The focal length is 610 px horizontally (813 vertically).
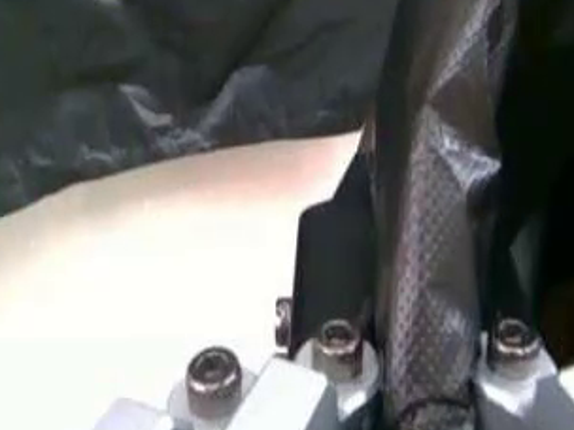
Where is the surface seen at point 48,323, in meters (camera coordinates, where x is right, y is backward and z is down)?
(-0.147, -0.394, 0.050)

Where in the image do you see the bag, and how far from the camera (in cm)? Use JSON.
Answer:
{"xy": [437, 355], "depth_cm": 8.7}

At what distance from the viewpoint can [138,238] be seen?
40.2 cm

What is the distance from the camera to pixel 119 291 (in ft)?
1.340

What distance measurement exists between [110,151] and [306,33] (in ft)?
0.424

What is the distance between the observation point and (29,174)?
0.327 meters

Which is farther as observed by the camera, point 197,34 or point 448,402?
point 197,34

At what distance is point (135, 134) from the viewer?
1.178ft

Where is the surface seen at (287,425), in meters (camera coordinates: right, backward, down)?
(0.000, -0.076, 0.019)

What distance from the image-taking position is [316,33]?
1.259 ft

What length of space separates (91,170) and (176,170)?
0.196 ft

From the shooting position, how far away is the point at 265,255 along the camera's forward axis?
0.450 metres

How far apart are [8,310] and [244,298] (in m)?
0.154

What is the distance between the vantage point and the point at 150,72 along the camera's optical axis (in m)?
0.354

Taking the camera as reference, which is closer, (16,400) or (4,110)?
(4,110)

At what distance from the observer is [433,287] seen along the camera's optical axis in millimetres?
90

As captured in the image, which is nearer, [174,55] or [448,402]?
[448,402]
